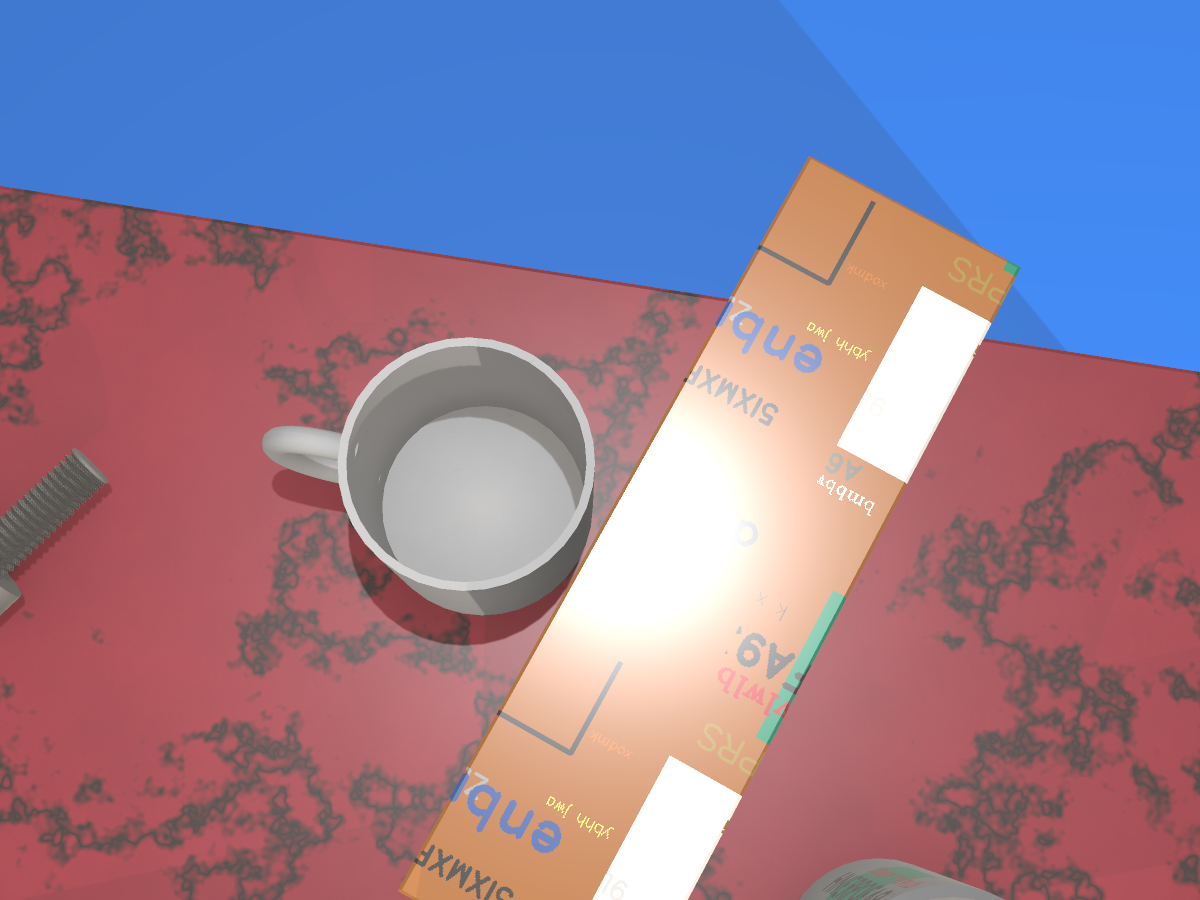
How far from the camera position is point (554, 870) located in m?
0.359

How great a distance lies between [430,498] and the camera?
2.170ft

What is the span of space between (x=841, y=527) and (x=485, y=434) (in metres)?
0.311

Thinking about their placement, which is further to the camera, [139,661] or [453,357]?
[139,661]

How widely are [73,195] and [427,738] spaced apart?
885 millimetres

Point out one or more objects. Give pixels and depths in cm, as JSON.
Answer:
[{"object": "bolt", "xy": [43, 515], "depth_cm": 63.6}, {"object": "mug", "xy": [461, 473], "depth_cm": 66.3}]

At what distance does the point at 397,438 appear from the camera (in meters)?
0.646

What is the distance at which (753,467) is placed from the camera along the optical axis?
376mm

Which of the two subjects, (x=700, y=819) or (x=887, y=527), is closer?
(x=700, y=819)

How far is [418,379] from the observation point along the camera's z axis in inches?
23.46

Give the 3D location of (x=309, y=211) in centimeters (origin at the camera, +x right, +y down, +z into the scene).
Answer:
(-24.8, -20.4, 137.4)

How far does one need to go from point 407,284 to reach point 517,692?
0.345m

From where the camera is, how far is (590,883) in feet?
1.178

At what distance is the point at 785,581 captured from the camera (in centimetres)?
37.2

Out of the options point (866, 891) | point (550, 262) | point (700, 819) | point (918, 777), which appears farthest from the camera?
point (550, 262)

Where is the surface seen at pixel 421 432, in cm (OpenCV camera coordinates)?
(-7.4, -0.7, 66.6)

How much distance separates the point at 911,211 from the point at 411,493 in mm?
322

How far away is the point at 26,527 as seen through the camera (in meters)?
0.635
